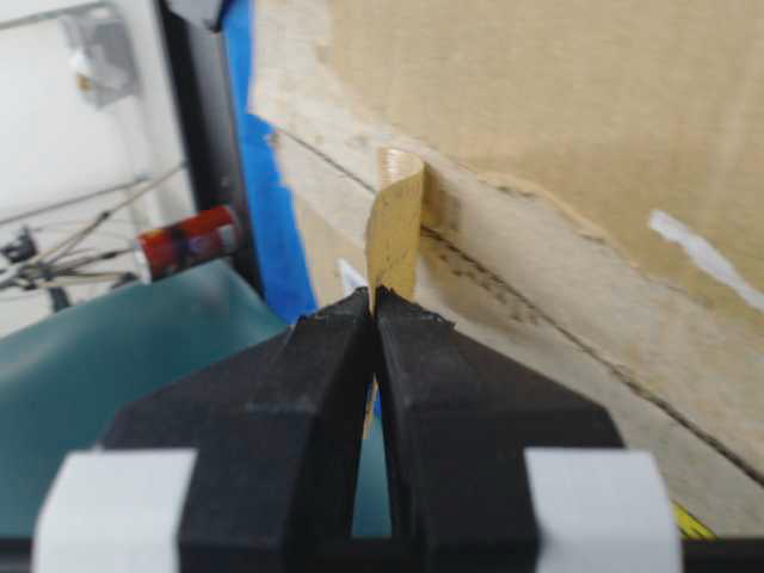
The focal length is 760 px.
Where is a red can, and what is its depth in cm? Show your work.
Location: (210, 235)
Opposite edges: (139, 260), (240, 225)
Apparent size = √((240 - 139)² + (260 - 225)²) = 107 px
Physical size ≈ 11.1 cm
Distance = focal length · physical size / apparent size = 760 · 11.1 / 107 = 78.8 cm
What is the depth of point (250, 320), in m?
0.743
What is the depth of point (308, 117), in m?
0.230
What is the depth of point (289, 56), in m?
0.233
